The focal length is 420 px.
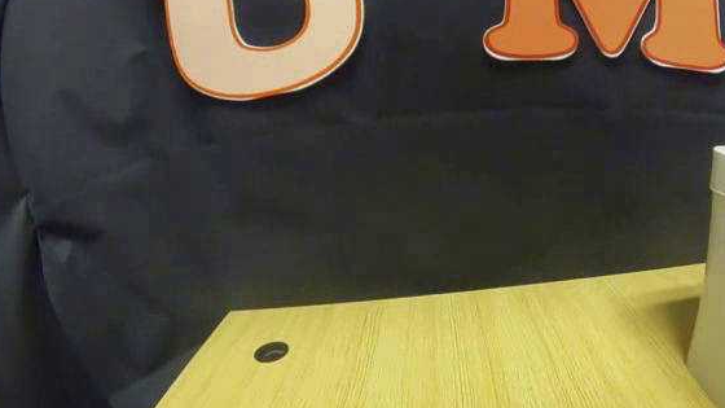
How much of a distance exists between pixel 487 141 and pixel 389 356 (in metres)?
0.329

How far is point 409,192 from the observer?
0.532 meters

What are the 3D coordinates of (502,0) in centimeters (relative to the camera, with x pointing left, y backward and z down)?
(-14.9, -42.3, -28.5)

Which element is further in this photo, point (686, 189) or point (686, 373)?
point (686, 189)

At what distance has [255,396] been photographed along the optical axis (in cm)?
44.6

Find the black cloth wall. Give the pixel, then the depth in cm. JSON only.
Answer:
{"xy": [439, 174], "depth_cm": 51.7}

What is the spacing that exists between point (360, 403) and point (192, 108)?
475 millimetres

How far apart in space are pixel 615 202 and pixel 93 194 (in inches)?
28.82

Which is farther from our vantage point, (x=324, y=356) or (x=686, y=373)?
(x=324, y=356)

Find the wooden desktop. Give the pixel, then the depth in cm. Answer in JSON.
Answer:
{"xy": [439, 381], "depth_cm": 41.9}

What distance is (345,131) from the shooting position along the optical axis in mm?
512

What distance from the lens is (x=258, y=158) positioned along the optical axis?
0.540m

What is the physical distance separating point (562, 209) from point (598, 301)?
165 millimetres

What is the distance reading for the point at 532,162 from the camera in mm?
493

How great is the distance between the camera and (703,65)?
1.289 feet

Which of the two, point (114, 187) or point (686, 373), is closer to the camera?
point (686, 373)

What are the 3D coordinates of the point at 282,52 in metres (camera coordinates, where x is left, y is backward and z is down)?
(0.104, -0.476, -0.213)

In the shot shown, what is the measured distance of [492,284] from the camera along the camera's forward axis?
0.570m

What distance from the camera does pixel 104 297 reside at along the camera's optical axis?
0.541m
